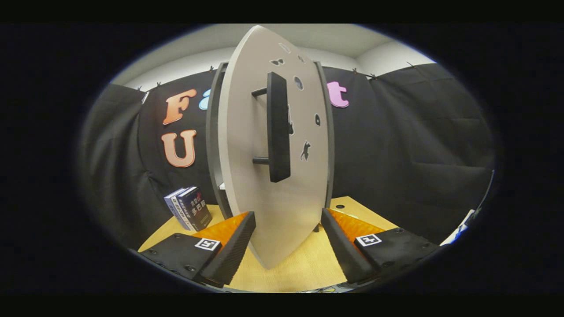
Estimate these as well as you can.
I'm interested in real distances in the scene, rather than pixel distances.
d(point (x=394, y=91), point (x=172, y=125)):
71 inches
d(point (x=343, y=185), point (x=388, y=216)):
26 inches
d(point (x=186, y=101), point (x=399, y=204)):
78 inches
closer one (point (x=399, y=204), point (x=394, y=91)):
point (x=394, y=91)
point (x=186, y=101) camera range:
30 inches
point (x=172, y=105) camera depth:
30 inches
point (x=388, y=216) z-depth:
40 inches
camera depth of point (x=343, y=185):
41 inches
